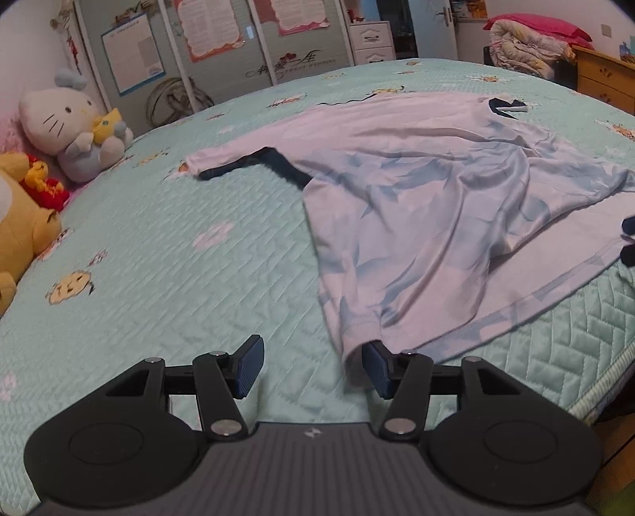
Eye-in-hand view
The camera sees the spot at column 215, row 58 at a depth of 180.9 centimeters.
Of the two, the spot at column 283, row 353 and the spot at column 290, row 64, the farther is the spot at column 290, row 64.
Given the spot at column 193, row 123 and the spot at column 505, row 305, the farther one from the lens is the spot at column 193, row 123.
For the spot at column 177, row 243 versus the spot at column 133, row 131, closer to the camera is the spot at column 177, row 243.
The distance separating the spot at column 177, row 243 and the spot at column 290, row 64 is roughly 233.4 centimeters.
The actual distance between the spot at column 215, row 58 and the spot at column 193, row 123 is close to 134.4 centimeters.
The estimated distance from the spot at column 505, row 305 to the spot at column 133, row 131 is 268.9 centimeters.
